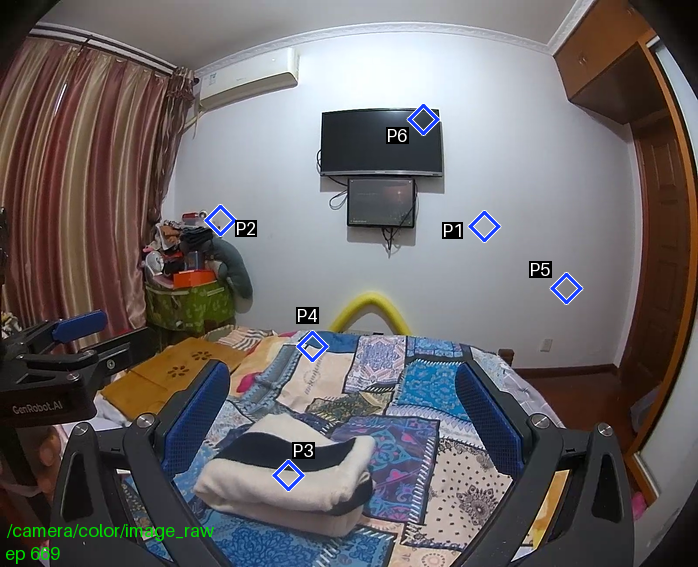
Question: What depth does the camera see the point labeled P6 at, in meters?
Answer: 1.32 m

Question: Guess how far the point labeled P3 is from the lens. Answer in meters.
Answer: 0.25 m

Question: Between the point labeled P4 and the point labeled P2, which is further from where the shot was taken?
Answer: the point labeled P2

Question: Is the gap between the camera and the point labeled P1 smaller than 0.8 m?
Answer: no

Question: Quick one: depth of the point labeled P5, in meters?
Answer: 1.36 m

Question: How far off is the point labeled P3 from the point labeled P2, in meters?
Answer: 1.96 m

